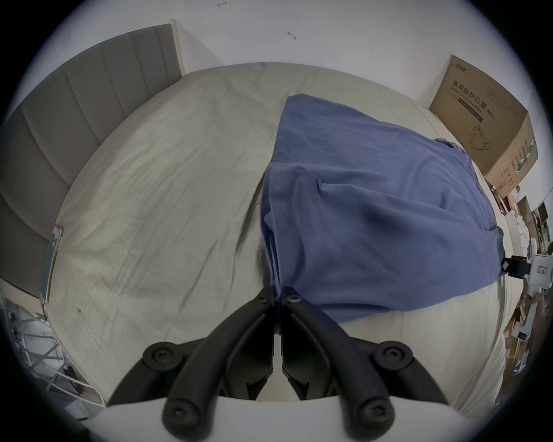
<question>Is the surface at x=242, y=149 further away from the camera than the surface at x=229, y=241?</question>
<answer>Yes.</answer>
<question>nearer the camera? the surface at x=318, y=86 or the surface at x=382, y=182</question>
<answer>surface at x=382, y=182</answer>
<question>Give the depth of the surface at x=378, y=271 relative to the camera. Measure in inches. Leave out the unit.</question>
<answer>5.2</answer>
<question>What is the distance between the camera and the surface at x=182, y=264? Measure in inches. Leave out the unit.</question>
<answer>5.1</answer>
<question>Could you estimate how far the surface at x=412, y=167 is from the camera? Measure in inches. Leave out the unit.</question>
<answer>7.9</answer>
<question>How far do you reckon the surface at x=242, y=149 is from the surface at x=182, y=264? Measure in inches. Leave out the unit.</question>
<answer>6.1</answer>
